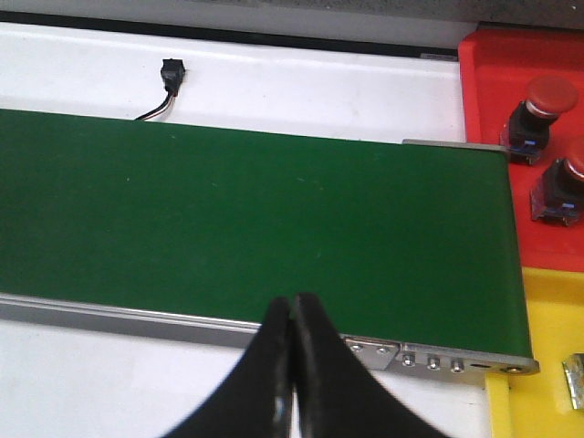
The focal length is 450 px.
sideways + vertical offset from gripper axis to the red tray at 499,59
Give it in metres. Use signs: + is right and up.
0.210, 0.053
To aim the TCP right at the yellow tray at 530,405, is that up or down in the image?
down
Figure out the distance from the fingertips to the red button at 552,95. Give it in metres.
0.320
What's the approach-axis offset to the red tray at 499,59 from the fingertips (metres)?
0.374
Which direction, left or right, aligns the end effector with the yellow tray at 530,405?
right
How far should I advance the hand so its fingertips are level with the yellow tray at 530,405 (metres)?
0.139
